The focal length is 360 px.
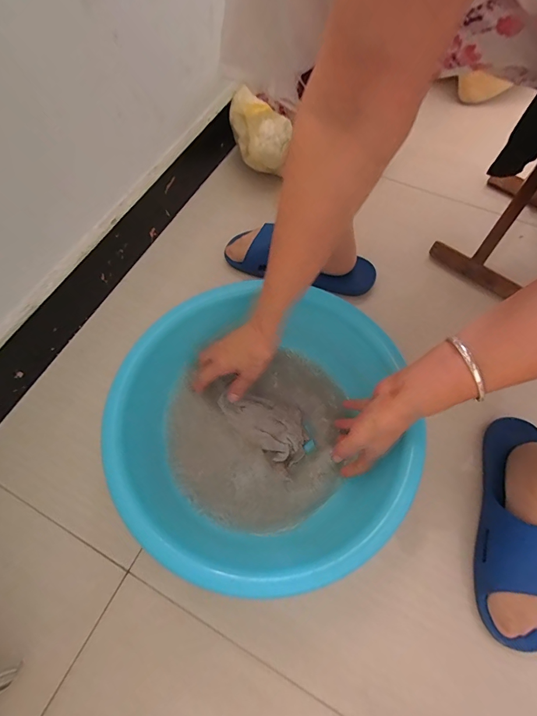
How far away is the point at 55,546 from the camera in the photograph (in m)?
0.452

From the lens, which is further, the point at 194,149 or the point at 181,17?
the point at 194,149

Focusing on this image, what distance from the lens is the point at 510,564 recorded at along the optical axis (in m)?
0.395

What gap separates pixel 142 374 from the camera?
433 millimetres

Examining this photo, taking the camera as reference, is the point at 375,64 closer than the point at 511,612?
Yes

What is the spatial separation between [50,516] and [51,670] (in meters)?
0.164

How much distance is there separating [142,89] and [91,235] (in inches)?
9.10

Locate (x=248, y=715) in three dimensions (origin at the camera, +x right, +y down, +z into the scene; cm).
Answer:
(-2.1, 39.1, 39.0)

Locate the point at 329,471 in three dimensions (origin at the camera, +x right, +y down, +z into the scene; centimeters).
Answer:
(7.8, 14.6, 45.7)

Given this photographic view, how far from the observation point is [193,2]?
0.543 metres

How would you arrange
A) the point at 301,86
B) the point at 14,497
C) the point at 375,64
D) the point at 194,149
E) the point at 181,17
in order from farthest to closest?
the point at 194,149 > the point at 181,17 > the point at 14,497 > the point at 301,86 > the point at 375,64

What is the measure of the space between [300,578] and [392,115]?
1.284 ft

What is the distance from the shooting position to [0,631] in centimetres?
39.9

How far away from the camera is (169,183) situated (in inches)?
24.90

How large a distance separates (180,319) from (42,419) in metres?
0.276

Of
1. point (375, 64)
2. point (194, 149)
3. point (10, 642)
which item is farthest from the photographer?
point (194, 149)

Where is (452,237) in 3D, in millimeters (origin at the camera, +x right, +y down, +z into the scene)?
(374, -245, 725)

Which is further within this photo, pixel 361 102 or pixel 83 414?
pixel 83 414

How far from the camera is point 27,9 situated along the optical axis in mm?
337

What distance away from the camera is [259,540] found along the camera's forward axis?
1.328ft

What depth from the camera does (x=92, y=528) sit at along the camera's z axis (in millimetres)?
467

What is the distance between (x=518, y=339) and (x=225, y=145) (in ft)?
2.240

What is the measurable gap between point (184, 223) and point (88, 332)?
272 millimetres
